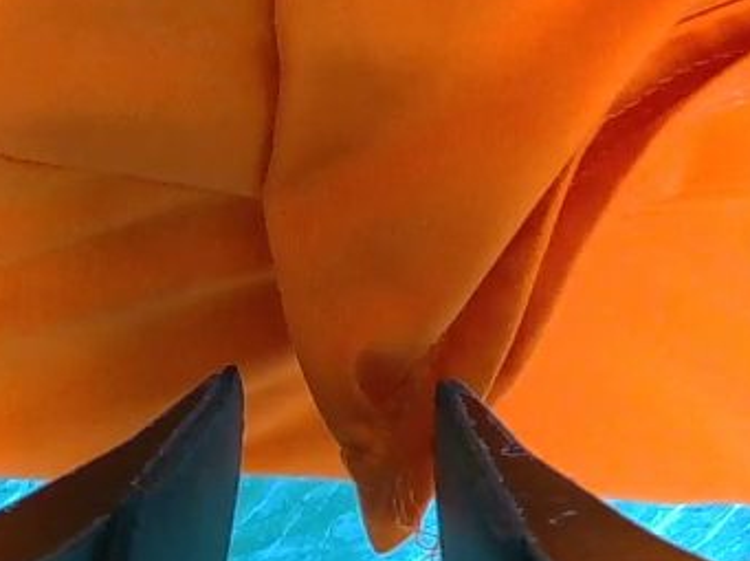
> is the cloth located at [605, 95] more right than the gripper fingers
yes
> Given the gripper's current pointing direction, how far ahead of the fingertips is the cloth?
3.3 cm
